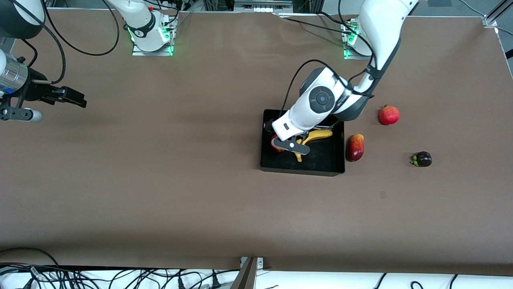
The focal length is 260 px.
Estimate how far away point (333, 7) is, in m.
2.231
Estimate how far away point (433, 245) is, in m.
0.985
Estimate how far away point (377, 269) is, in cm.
95.7
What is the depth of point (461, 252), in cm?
97.9
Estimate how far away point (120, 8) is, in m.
1.036
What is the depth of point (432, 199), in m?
1.041
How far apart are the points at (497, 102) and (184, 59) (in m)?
1.457
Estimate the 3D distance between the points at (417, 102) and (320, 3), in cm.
129.1
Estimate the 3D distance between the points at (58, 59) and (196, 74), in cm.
67.6
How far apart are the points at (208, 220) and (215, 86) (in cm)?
59.4
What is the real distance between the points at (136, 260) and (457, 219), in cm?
123.6
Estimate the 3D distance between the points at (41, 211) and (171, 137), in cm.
56.8
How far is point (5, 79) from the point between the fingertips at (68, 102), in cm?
21.9
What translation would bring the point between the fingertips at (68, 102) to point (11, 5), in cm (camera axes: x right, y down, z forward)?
11.7, -11.8, -29.8
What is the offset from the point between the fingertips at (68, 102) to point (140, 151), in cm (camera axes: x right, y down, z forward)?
4.3, 14.7, 36.4
